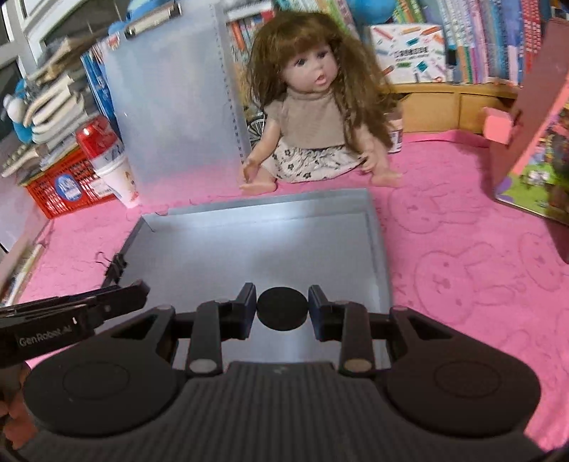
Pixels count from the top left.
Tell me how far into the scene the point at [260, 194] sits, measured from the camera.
In camera coordinates, the point at [260, 194] has a depth of 13.9 inches.
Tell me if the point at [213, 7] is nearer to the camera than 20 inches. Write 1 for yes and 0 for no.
1
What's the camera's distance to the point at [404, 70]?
From the lens, the point at [404, 70] is about 12.4 inches away.
